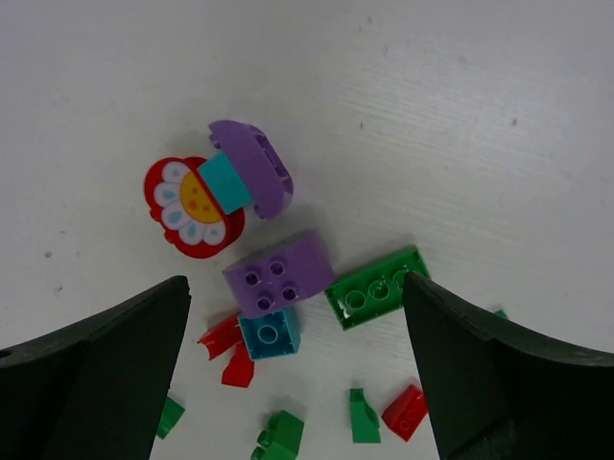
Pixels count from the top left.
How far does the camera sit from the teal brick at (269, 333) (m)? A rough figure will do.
0.24
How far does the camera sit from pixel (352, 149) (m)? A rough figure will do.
0.23
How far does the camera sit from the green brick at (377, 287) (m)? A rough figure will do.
0.24
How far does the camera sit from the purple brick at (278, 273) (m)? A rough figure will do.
0.21
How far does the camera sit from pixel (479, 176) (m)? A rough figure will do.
0.23
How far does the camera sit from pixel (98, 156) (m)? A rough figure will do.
0.25
